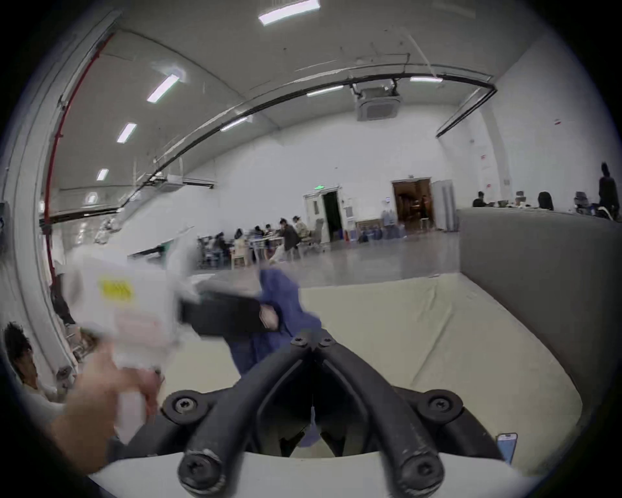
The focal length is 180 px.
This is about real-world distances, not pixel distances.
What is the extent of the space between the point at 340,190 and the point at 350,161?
1.252 metres

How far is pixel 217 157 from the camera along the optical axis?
8.079 metres

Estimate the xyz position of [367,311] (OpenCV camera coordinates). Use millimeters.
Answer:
(337, 368, 1020)

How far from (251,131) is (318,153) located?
3085 mm

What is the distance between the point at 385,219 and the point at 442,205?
7.336ft

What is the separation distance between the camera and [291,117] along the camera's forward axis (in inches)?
242.24

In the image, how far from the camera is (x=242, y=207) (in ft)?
27.110

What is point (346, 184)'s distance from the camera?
691.4cm

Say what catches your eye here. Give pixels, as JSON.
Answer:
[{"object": "shirt", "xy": [279, 302]}]

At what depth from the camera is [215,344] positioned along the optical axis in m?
0.875

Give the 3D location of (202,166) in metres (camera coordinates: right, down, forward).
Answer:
(-6.035, -4.572, 8.434)

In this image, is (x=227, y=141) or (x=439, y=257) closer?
(x=439, y=257)

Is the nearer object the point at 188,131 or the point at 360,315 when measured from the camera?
the point at 360,315

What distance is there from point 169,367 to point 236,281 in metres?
3.647

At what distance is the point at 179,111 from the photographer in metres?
3.595

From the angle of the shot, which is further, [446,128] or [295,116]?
[295,116]

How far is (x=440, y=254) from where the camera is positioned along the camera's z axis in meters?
3.442

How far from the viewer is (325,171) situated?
23.026 feet
